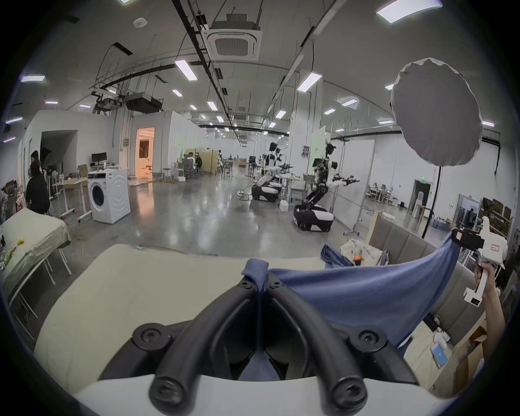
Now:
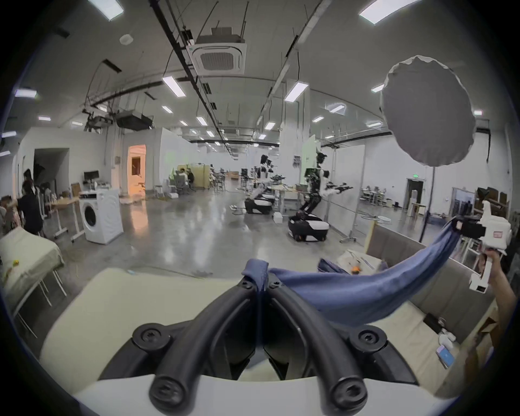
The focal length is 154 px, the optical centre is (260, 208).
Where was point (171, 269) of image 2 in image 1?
[177, 249]
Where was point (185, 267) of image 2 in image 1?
[191, 248]
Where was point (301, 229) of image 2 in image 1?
[307, 218]
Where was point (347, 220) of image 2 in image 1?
[352, 213]
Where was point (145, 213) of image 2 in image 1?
[152, 196]
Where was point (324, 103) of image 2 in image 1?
[336, 95]
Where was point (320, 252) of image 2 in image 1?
[324, 241]
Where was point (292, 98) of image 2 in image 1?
[305, 88]
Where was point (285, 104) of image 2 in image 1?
[297, 93]
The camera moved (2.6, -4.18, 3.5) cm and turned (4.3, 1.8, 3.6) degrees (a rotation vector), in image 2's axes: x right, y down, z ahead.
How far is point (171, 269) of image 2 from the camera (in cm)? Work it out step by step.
Same point in image 1: (177, 249)
Lens distortion: too large to triangulate
Estimated depth ≈ 152.1 cm
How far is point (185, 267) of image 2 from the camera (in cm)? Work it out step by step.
Same point in image 1: (191, 248)
Lens distortion: too large to triangulate
Estimated depth ≈ 161.5 cm
